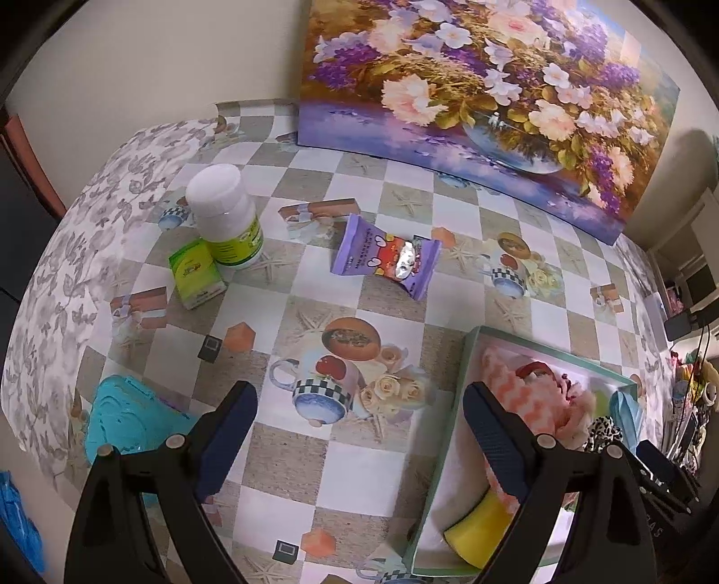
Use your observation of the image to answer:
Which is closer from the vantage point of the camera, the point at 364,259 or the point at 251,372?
the point at 251,372

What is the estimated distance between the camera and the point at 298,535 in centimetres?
17.2

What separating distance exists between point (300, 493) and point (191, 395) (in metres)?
0.130

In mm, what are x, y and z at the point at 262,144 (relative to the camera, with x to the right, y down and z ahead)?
(-149, -254, 355)

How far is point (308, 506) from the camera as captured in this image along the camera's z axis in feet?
0.605

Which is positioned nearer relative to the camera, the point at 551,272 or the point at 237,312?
the point at 237,312

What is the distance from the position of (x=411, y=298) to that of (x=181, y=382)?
0.238m

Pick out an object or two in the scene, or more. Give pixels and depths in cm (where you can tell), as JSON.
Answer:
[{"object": "white bottle", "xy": [227, 215], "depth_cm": 19.6}, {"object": "flower painting", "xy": [485, 90], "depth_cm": 24.3}, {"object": "tray", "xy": [454, 418], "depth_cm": 20.5}, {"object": "small green box", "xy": [195, 274], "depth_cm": 23.4}, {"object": "purple snack packet", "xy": [386, 256], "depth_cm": 24.5}, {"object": "teal sponge", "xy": [130, 418]}]

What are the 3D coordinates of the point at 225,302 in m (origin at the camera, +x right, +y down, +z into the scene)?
(-0.131, -0.006, 0.250)

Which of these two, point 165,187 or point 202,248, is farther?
point 165,187

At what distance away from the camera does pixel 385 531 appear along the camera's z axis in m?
0.179

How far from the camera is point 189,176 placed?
31.9cm

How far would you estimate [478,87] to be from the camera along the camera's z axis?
0.243 metres

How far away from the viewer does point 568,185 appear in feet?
0.997

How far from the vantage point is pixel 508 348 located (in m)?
0.247

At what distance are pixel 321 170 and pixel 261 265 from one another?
6.30 inches

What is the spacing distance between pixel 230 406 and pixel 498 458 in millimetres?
96

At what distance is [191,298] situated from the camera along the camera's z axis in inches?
9.01
